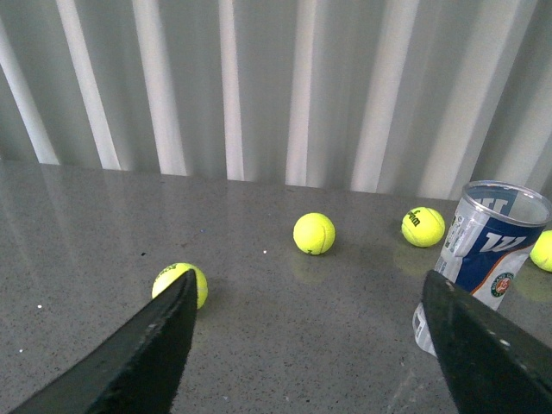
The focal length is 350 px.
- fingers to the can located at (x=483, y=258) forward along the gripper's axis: 17.6 cm
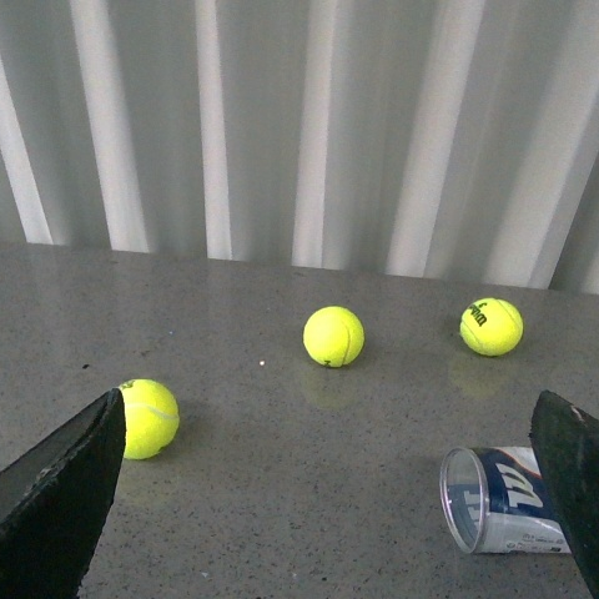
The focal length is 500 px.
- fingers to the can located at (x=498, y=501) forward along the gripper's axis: 14.9 cm
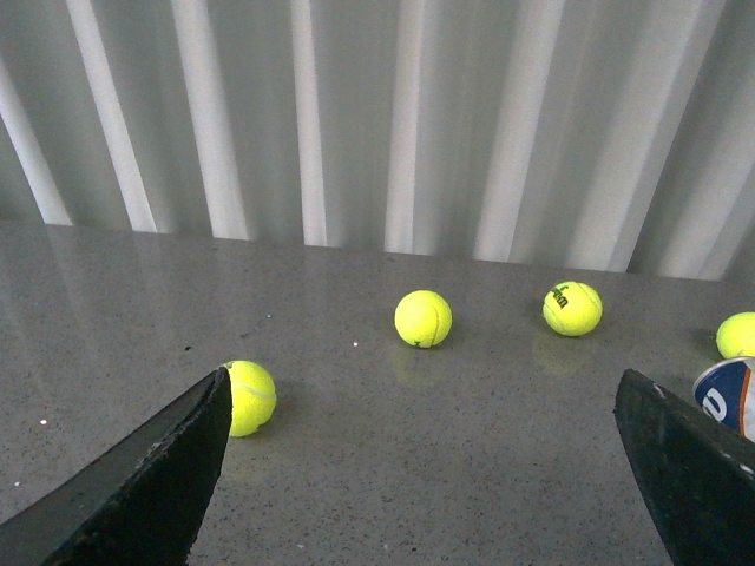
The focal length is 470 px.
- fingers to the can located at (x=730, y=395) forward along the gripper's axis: 22.3 cm
